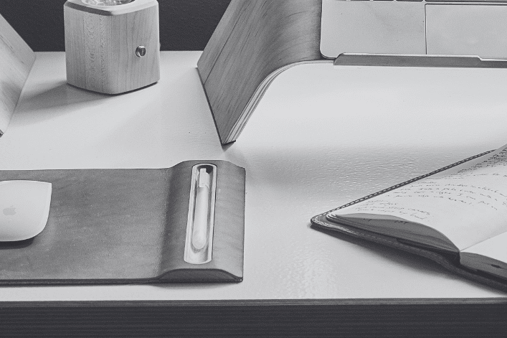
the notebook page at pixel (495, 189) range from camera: 107 cm.
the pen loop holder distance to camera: 105 cm.
